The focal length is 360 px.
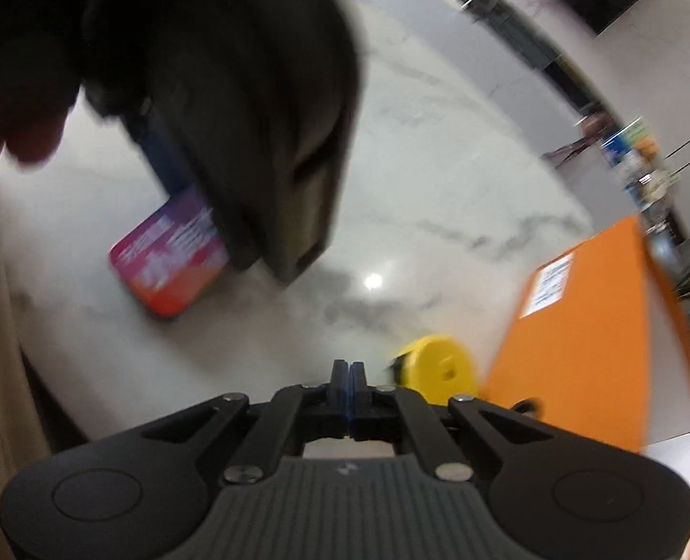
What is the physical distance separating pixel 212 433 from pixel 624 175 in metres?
1.99

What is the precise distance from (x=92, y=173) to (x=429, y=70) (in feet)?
1.36

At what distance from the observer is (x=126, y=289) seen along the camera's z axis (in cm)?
14.6

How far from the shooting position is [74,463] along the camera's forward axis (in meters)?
0.05

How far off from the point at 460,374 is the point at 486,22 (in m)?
1.89

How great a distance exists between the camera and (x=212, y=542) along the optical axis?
37mm

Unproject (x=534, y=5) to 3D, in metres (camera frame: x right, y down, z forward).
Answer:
(0.926, -1.366, 1.195)

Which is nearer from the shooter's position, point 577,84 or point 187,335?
point 187,335

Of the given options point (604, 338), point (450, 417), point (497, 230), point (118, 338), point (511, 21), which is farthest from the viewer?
point (511, 21)

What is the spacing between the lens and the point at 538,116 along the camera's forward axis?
137.3 centimetres

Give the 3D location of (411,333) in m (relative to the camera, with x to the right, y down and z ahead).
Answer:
(0.040, 0.032, 0.213)

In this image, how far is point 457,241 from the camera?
0.27m

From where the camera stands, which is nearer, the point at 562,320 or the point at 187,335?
the point at 187,335

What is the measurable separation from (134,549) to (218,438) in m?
0.04

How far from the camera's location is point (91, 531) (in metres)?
0.03

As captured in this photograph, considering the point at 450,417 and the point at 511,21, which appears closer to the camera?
the point at 450,417

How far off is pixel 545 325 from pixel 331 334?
0.495 feet

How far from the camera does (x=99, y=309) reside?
0.447 ft

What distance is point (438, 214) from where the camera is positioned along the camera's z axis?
273 millimetres

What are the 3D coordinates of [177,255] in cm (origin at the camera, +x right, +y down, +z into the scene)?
(-6.9, -1.0, 13.7)

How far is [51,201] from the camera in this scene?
0.14 meters

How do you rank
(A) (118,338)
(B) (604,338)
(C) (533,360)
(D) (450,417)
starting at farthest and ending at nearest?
(C) (533,360) → (B) (604,338) → (A) (118,338) → (D) (450,417)

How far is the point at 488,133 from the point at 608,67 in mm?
1605
